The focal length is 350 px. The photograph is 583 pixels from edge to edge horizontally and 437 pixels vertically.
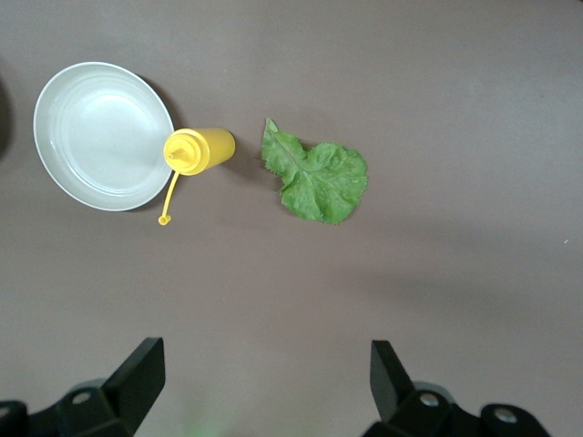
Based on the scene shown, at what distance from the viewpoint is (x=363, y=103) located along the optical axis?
0.466m

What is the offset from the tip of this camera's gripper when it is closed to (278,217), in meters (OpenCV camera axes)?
(-0.012, -0.064, 0.352)

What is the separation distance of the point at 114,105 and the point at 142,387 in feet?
1.499

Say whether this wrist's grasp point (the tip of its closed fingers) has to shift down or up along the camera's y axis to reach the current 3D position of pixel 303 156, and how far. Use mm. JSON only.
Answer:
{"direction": "up", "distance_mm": 145}

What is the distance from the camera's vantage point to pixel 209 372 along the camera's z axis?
0.597 metres

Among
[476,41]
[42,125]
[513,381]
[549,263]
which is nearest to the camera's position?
[476,41]

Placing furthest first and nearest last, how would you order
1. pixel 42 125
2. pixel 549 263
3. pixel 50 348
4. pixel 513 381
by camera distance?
pixel 50 348
pixel 513 381
pixel 549 263
pixel 42 125

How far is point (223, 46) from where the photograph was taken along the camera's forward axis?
18.01 inches

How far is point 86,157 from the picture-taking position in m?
0.501

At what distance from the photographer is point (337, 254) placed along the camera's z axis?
20.67 inches

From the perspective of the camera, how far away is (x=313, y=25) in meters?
0.444

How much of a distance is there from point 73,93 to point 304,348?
505 mm

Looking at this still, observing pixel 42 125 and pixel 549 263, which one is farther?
pixel 549 263

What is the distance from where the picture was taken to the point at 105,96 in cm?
47.7

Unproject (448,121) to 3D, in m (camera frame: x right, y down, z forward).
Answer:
(0.205, -0.131, 0.465)

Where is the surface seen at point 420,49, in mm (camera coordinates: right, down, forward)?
(161, -217, 444)

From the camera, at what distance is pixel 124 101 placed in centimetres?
47.8

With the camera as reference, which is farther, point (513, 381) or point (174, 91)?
point (513, 381)

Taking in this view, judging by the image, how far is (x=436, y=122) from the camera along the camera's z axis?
467 millimetres

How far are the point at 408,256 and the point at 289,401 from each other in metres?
0.324

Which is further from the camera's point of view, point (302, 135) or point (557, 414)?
point (557, 414)

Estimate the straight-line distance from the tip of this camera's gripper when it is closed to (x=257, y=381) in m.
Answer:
0.484

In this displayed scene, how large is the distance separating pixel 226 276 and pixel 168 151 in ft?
0.836

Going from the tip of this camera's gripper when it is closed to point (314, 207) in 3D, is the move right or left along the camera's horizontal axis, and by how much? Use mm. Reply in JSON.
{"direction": "right", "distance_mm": 39}

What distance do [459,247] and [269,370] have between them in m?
0.363

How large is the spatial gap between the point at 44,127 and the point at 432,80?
1.722 ft

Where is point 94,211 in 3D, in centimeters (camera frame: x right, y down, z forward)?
(-30.2, -1.3, 53.0)
